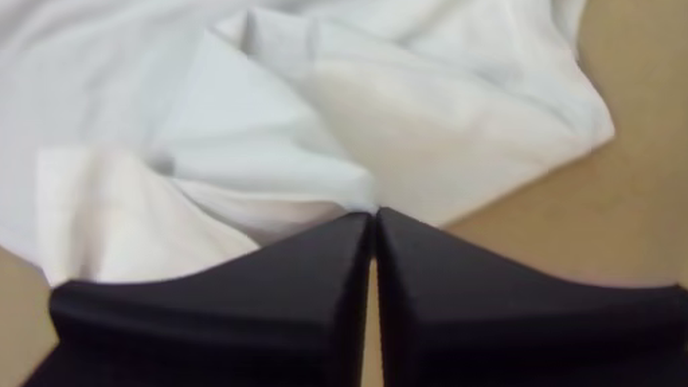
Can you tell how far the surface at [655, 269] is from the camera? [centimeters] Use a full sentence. In camera coordinates, the surface at [655, 269] has a depth of 25.9 cm.
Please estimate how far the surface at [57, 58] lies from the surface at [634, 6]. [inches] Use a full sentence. The surface at [57, 58] and the surface at [634, 6] are 15.1 in apart.
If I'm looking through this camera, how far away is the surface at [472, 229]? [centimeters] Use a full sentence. The surface at [472, 229] lies at roughly 25.0 cm from the camera.
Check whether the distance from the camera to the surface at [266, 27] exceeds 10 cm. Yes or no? yes
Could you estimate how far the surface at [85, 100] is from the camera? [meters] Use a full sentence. The surface at [85, 100] appears at a camera distance of 0.236 m.
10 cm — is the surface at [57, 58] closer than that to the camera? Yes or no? no
